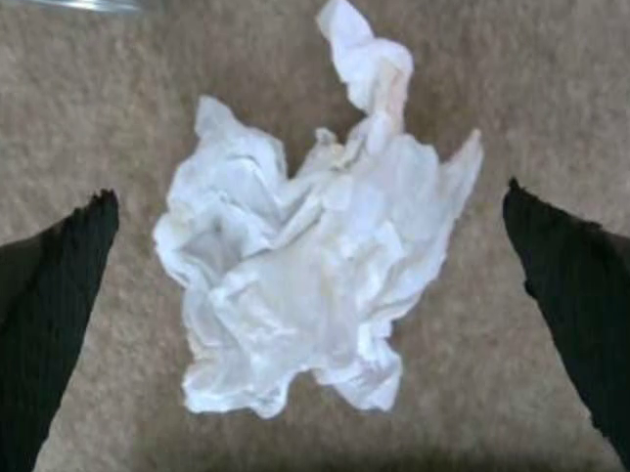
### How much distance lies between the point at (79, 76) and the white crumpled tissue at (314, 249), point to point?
approx. 0.087 m

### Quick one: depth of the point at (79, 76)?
approx. 0.148 m

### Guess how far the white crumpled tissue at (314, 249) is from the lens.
approx. 0.144 m

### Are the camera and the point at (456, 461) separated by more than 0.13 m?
yep

